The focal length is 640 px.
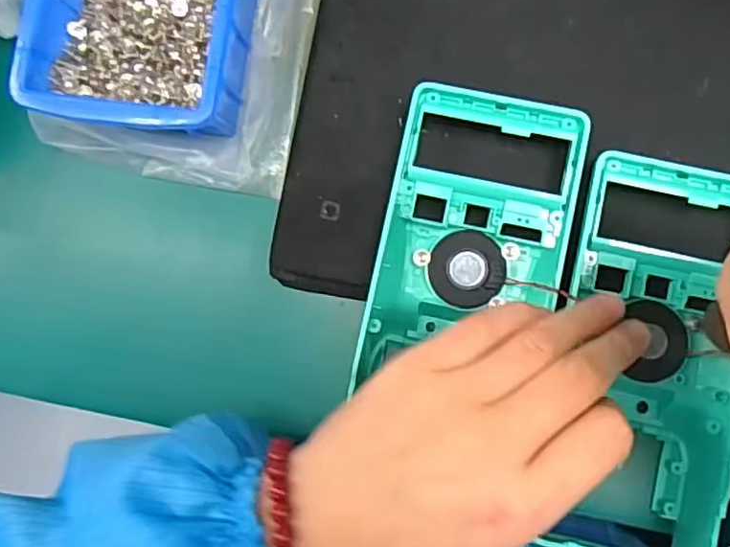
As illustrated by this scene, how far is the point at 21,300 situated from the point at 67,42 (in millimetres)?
213

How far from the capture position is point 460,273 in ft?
0.94

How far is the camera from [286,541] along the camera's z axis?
0.769 ft

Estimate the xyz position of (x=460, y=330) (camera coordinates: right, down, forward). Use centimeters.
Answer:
(3.7, 2.1, 23.9)

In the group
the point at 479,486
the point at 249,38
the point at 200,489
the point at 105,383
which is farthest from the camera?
the point at 105,383

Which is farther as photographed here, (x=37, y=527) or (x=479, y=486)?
(x=37, y=527)

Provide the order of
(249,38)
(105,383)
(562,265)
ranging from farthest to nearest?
1. (105,383)
2. (249,38)
3. (562,265)

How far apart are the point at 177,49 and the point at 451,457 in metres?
0.24

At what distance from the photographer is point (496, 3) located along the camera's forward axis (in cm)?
30.4

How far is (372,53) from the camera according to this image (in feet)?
1.00

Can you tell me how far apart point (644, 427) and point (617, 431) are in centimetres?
9.6

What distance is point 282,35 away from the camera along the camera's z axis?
33.3 centimetres

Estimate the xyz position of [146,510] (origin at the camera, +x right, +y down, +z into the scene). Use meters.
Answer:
(-0.075, 0.081, 0.234)

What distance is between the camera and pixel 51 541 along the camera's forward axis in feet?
0.83

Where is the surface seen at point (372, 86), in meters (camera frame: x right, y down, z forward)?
(0.005, -0.091, 0.304)

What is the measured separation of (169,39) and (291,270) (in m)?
0.14

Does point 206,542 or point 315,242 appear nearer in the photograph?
point 206,542

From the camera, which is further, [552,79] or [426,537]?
[552,79]

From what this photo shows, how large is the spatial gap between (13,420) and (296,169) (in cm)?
125.6

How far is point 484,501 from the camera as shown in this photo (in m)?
0.22

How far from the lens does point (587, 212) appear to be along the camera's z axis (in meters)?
0.27

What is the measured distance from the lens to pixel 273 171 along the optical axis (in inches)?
12.93

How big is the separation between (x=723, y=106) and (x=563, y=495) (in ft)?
0.66
